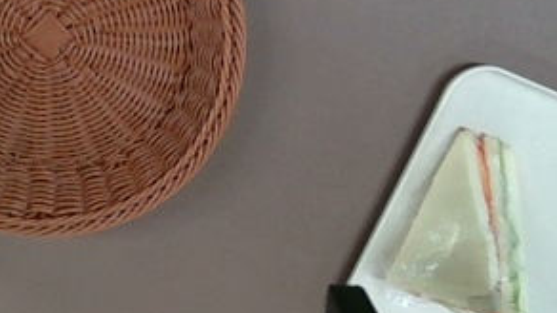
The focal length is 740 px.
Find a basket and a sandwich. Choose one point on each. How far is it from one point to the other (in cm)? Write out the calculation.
Basket: pixel (42, 8), depth: about 57.0 cm
Sandwich: pixel (458, 258), depth: about 62.2 cm
Offset across the image: about 39.9 cm
Depth offset = 62.2 - 57.0 = 5.2 cm
Straight-line distance = sqrt(offset across the image^2 + depth offset^2) = sqrt(39.9^2 + 5.2^2) = 40.2 cm
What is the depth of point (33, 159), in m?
0.589
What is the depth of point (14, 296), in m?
0.631
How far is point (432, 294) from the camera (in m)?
0.625
